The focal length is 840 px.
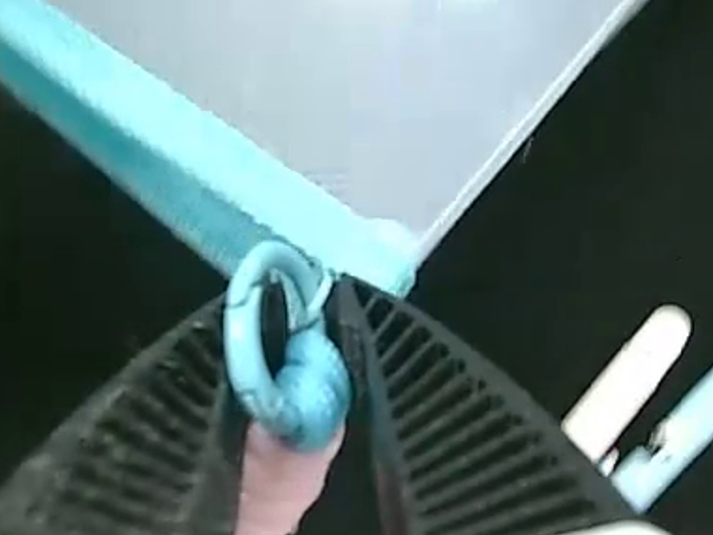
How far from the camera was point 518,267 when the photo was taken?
0.234m

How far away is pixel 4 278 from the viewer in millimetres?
218

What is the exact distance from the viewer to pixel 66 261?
0.723 ft

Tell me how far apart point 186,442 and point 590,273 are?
162 millimetres

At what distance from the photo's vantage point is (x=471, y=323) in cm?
22.9

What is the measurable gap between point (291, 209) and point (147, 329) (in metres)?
0.066

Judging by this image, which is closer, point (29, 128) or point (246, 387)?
point (246, 387)

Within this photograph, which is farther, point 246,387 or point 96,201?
point 96,201

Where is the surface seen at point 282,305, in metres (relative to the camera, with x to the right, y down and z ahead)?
(-0.011, 0.006, 0.130)

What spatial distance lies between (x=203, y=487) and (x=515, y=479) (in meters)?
0.034

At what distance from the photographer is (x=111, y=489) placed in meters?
0.092

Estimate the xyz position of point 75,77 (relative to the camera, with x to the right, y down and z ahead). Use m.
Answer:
(-0.062, -0.042, 0.189)

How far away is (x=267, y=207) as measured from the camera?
0.177m

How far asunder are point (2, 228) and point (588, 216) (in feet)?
0.516

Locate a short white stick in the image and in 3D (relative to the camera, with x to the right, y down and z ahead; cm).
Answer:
[625,380], at (7.3, 3.1, 23.0)

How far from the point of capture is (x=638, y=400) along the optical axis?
0.229 m

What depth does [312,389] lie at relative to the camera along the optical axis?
4.93 inches
